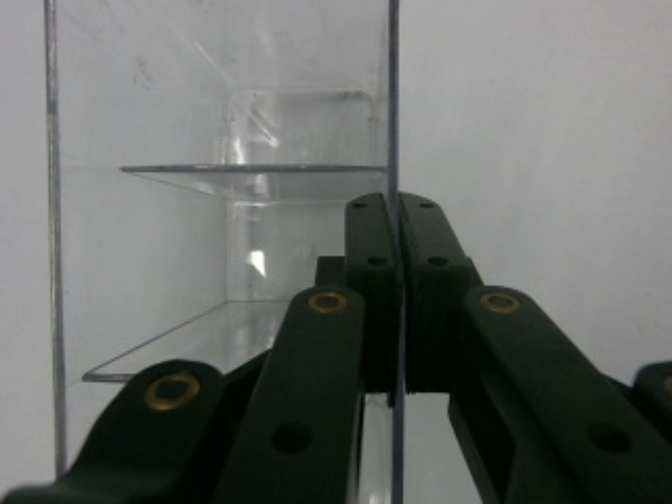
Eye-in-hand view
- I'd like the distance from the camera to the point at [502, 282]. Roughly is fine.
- Approximately 17cm
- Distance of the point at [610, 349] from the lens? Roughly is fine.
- Approximately 16cm
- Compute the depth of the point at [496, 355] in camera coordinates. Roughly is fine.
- Approximately 6cm
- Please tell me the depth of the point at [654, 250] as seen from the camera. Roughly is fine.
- Approximately 16cm
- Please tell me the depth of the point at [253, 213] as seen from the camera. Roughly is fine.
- Approximately 19cm
